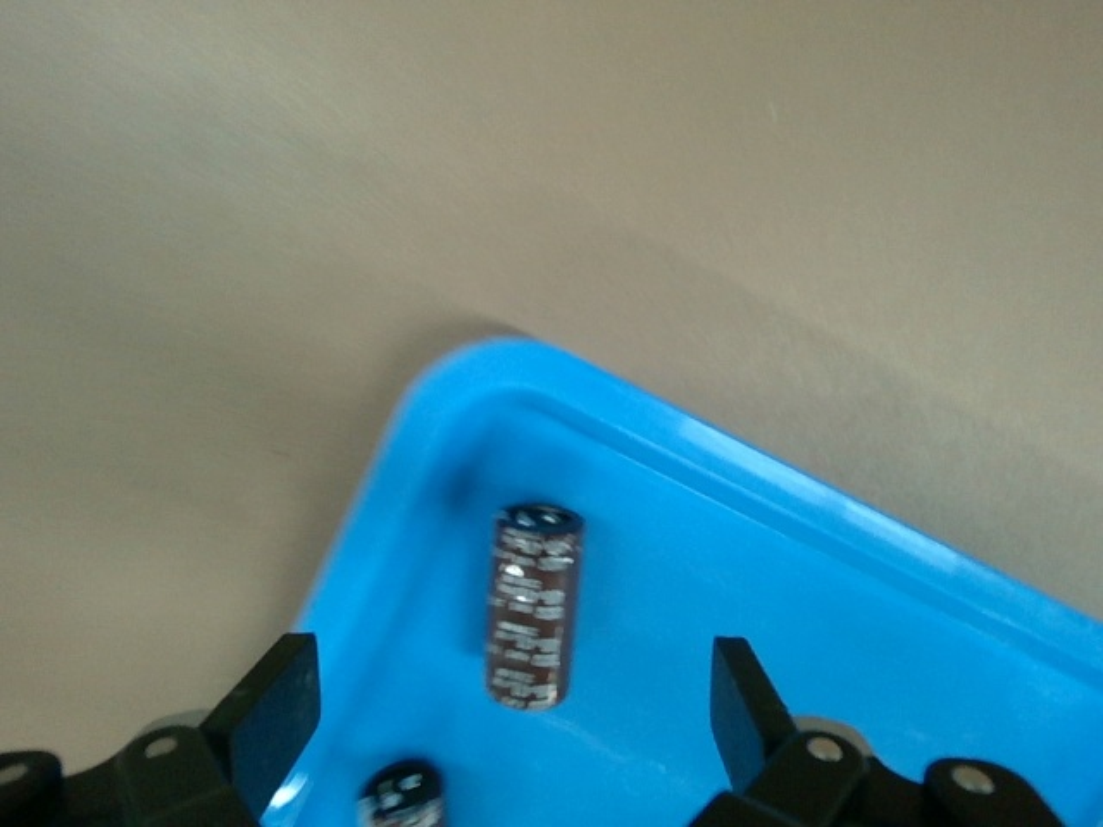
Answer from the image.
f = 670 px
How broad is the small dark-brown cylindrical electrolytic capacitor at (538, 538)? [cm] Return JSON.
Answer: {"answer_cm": 2.7}
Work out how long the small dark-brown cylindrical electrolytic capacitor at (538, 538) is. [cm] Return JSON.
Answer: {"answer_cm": 6.5}
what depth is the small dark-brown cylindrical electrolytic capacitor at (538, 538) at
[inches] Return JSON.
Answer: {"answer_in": 8.0}
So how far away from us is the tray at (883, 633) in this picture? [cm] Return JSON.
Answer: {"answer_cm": 23.8}
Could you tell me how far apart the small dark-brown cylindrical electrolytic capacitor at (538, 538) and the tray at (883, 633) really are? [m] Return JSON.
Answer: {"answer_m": 0.134}
